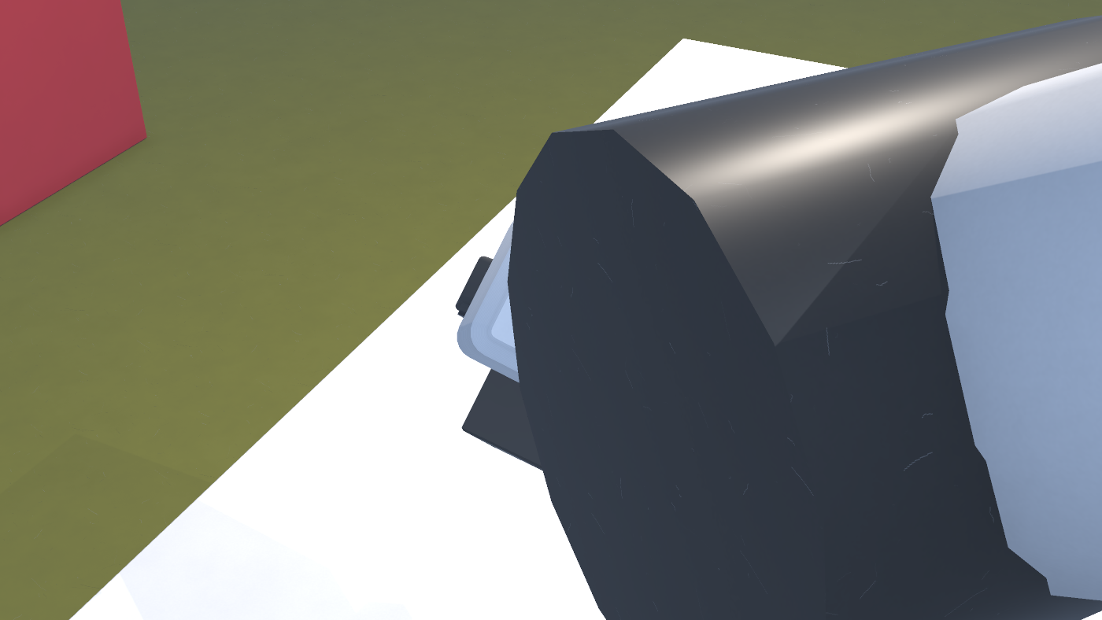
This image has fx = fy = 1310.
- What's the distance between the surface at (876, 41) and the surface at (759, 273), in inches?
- approx. 107.8 in
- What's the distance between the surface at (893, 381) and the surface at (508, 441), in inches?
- approx. 11.8 in
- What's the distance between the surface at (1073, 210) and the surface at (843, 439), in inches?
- approx. 1.5 in
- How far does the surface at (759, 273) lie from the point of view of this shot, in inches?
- approx. 6.6 in
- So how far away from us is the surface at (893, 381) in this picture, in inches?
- approx. 6.6 in
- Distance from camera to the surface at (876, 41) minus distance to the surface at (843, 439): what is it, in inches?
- approx. 102.4 in
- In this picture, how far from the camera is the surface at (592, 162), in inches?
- approx. 7.8 in
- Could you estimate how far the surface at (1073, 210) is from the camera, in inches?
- approx. 6.3 in
